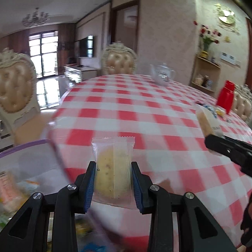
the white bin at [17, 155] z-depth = 19.1 centimetres
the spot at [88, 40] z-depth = 313.8 centimetres
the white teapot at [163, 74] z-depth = 76.1 centimetres
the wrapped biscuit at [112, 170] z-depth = 11.4 centimetres
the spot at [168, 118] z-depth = 38.1 centimetres
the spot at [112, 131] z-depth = 27.8 centimetres
